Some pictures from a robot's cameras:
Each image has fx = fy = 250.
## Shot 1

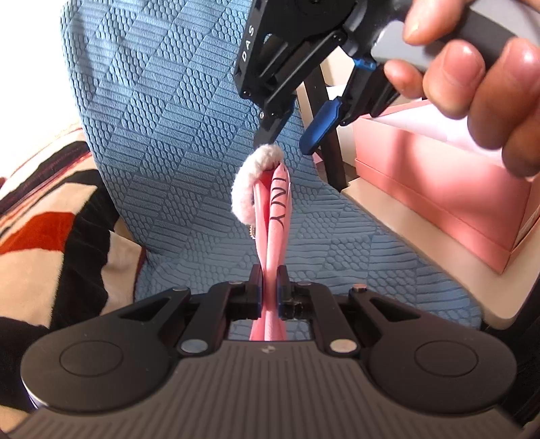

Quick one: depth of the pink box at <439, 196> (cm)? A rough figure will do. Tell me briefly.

Depth: 31 centimeters.

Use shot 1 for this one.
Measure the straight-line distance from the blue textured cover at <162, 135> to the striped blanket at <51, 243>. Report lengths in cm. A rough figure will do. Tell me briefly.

Just about 25 centimeters.

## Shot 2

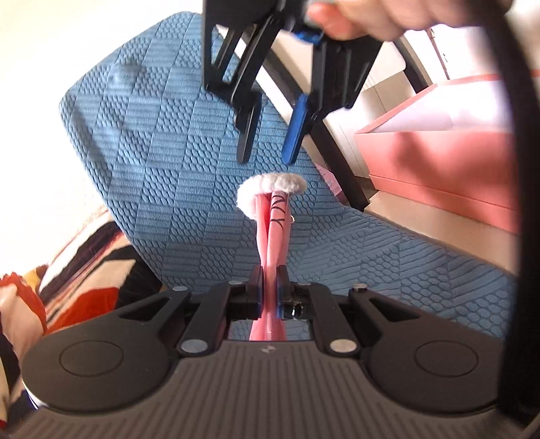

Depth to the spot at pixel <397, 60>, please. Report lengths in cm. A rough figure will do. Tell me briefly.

Roughly 49 centimeters.

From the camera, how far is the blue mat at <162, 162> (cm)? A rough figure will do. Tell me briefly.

Depth: 43 centimeters.

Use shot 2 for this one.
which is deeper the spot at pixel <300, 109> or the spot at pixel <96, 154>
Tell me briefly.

The spot at pixel <96, 154>, I'd say.

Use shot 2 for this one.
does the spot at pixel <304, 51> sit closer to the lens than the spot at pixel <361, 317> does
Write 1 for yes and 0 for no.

0

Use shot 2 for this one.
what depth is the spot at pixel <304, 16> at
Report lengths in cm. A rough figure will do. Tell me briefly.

About 11 centimeters from the camera.

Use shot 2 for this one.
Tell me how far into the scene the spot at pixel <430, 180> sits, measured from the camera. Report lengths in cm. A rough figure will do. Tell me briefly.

33 centimeters, roughly.

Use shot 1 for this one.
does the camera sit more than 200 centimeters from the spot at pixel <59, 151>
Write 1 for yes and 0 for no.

0

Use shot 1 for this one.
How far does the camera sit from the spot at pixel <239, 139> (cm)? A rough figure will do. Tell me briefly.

About 43 centimeters from the camera.

